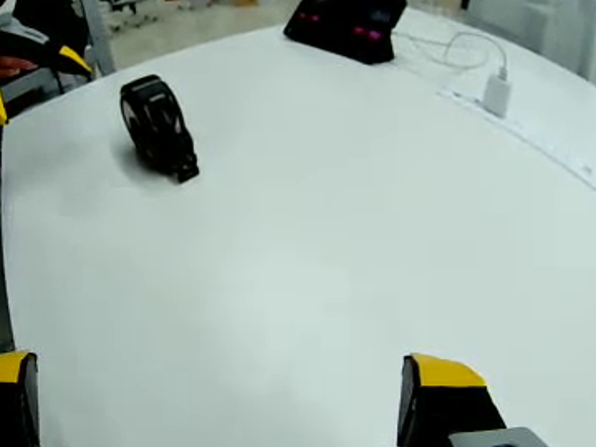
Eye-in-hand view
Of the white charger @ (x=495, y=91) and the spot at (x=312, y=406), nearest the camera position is the spot at (x=312, y=406).
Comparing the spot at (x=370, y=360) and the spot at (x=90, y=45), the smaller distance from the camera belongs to the spot at (x=370, y=360).
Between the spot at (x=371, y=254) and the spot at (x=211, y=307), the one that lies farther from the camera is the spot at (x=371, y=254).
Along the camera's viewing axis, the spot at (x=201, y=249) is 250 mm out.
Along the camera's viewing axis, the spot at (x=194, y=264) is 240 mm out.
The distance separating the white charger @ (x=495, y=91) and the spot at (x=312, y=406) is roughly 453 mm.
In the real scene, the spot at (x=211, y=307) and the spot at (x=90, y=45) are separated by 1085 mm, point to point.
